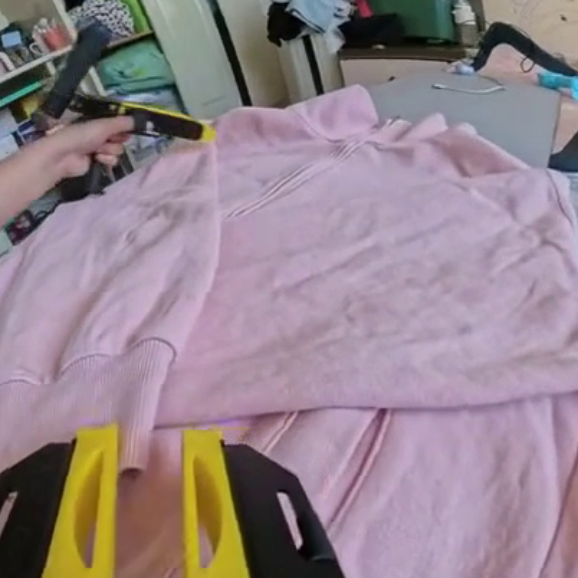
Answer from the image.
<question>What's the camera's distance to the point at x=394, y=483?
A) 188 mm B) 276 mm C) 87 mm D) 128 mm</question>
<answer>A)</answer>
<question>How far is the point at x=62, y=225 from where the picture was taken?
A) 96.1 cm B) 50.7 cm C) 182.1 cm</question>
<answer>B)</answer>
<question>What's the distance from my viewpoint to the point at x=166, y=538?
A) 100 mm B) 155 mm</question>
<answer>B)</answer>
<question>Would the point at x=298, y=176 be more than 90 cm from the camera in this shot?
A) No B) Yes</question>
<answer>A)</answer>
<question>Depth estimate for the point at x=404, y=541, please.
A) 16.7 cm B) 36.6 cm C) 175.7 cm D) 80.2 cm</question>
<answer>A)</answer>
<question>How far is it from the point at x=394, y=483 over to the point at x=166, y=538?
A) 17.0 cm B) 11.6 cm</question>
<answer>B)</answer>
